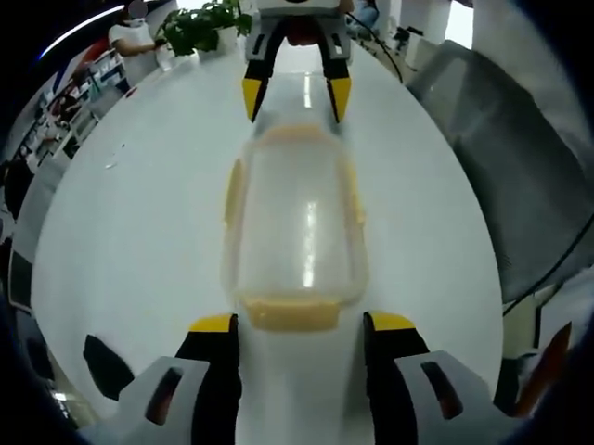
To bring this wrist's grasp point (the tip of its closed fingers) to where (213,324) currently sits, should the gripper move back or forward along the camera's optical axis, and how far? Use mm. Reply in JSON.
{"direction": "back", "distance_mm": 39}

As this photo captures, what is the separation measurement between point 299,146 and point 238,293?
0.162 metres

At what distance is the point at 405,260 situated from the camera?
0.149m

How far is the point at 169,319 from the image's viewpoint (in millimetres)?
129

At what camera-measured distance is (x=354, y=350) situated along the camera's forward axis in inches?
4.71

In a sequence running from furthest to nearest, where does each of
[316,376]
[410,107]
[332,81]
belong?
[410,107]
[332,81]
[316,376]

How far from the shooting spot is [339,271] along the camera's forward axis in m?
0.148

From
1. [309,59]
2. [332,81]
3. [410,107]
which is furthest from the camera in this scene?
[309,59]

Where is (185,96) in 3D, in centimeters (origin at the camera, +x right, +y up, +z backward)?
(-26.5, 28.7, -31.8)

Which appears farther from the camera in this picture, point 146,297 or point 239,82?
point 239,82

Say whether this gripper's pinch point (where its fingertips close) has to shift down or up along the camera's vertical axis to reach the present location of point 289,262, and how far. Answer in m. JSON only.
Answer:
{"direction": "up", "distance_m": 0.020}

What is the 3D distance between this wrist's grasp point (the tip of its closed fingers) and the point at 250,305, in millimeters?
41

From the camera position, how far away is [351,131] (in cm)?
22.2

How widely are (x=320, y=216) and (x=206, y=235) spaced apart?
104 mm

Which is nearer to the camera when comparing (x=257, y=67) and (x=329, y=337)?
(x=329, y=337)

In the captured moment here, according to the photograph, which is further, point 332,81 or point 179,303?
point 332,81

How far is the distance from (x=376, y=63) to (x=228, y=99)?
0.411 m

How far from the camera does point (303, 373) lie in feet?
0.372

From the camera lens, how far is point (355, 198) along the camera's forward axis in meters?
0.176

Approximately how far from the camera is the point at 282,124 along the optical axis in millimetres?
230

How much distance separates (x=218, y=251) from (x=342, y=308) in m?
0.111

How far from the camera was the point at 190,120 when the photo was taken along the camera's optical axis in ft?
0.853

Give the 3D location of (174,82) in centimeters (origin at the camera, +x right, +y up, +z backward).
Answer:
(-41.3, 45.7, -40.7)

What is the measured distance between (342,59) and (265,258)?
20.7cm

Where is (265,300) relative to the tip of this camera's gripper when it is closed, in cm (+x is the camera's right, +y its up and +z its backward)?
(-2.5, -0.8, -1.4)

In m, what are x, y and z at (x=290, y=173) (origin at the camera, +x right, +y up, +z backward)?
(-0.012, 0.050, -0.191)

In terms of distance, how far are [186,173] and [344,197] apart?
0.598 ft
